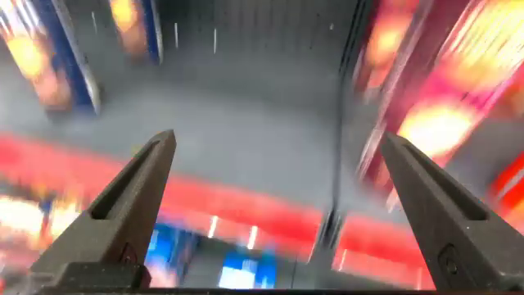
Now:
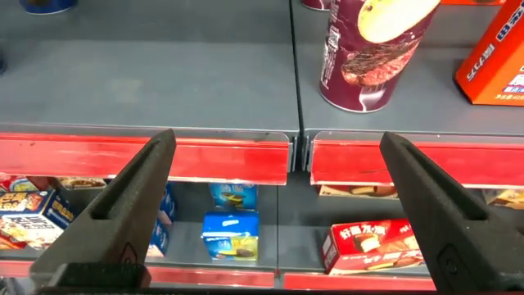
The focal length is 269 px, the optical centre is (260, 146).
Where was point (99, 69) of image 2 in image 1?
[171, 117]
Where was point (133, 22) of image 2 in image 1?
[205, 79]
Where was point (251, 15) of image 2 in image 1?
[306, 90]
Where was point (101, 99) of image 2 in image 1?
hidden
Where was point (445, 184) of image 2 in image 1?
on the gripper
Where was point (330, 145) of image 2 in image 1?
[359, 232]
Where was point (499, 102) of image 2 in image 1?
out of view
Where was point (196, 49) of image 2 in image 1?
[254, 114]
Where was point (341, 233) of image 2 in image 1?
out of view
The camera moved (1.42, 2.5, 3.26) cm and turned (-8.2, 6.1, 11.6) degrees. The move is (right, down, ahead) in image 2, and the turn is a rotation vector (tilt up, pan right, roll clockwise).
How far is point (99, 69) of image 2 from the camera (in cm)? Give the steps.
Same point in image 1: (171, 117)
Lens distortion: small
Corrected for the turn = (171, 117) rotated by (8.2, -6.1, -11.6) degrees = (127, 98)
Shift in y = 98 - 69 = 29 px
Pixels from centre = 98 - 146 = -48 px
Depth = (focal length * move down - pixels from centre * move ahead) / shift = (269 * 2.5 - (-48) * 3.26) / 29 = (672.5 - (-156.48)) / 29 = 828.98 / 29 = 28.6 cm
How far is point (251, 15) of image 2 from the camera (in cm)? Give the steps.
Same point in image 1: (306, 90)
Lens distortion: small
Corrected for the turn = (306, 90) rotated by (8.2, -6.1, -11.6) degrees = (262, 44)
Shift in y = 44 - 15 = 29 px
Pixels from centre = 44 - 146 = -102 px
Depth = (focal length * move down - pixels from centre * move ahead) / shift = (269 * 2.5 - (-102) * 3.26) / 29 = (672.5 - (-332.52)) / 29 = 1005.02 / 29 = 34.7 cm
